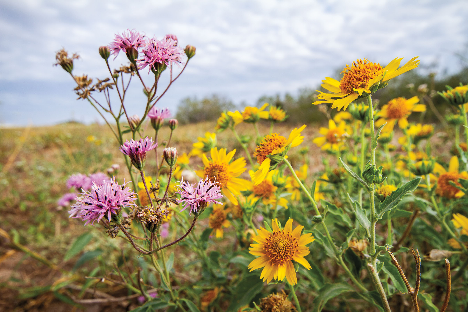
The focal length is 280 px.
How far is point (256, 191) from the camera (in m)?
0.175
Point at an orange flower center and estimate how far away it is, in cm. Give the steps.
Location: (359, 75)
Edge pixels: (339, 86), (378, 63)
Apparent size = √((378 - 339)² + (86 - 63)²) = 45 px
True size ≈ 2.1 cm
Distance from the camera = focal length × true size / apparent size = 280 × 2.1 / 45 = 13.1 cm
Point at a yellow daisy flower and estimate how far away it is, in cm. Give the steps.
Location: (361, 81)
Edge pixels: (313, 103), (416, 58)
Apparent size = √((416 - 313)² + (103 - 58)²) = 112 px
True size ≈ 5.1 cm
Distance from the camera = focal length × true size / apparent size = 280 × 5.1 / 112 = 12.8 cm
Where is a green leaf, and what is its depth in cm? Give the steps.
Location: (398, 196)
Edge pixels: (378, 214), (420, 176)
Apparent size = √((420 - 378)² + (214 - 176)²) = 57 px
True size ≈ 2.3 cm
Distance from the camera = focal length × true size / apparent size = 280 × 2.3 / 57 = 11.3 cm
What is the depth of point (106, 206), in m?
0.106
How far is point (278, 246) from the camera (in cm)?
13.3
